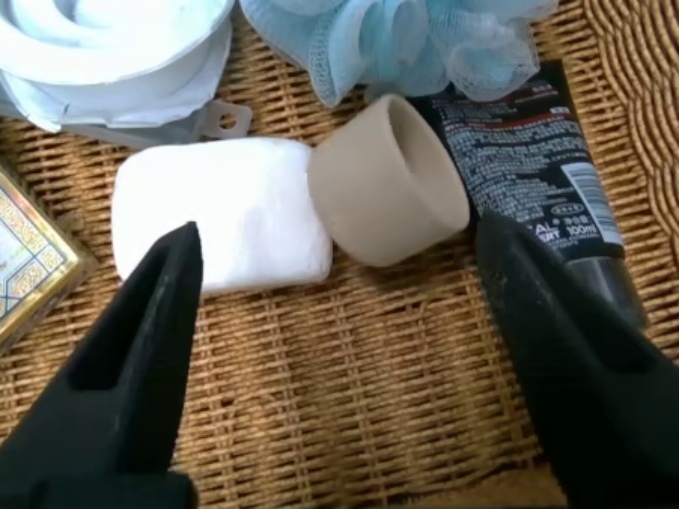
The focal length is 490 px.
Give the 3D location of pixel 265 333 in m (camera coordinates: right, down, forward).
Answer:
(-0.032, 0.034, 0.206)

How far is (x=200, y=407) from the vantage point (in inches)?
7.78

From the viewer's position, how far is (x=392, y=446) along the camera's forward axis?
20.3cm

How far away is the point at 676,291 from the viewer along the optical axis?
22.4 centimetres

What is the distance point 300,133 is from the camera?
218mm

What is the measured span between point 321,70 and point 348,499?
16.7cm

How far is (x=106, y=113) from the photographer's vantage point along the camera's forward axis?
182 mm

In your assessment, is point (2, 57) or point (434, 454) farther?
point (434, 454)

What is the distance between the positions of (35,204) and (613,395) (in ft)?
0.653

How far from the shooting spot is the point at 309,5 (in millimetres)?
157

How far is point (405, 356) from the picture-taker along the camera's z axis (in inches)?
8.26

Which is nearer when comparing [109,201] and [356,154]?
[356,154]

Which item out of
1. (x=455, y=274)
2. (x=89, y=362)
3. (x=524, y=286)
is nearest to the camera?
(x=89, y=362)

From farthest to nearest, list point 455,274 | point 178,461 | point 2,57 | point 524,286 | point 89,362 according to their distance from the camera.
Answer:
1. point 455,274
2. point 178,461
3. point 2,57
4. point 524,286
5. point 89,362

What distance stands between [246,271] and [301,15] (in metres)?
0.094

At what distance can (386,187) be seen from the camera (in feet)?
0.513

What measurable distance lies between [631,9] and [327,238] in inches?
6.53

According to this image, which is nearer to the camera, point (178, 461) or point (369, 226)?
point (369, 226)

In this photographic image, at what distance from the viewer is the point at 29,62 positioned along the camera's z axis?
0.157 meters

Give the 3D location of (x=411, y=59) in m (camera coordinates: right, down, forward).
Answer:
(0.025, -0.068, 0.172)

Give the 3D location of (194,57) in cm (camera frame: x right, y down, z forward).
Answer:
(-5.5, -7.5, 18.1)

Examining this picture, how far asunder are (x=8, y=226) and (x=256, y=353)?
111 mm

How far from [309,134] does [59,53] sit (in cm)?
10.4
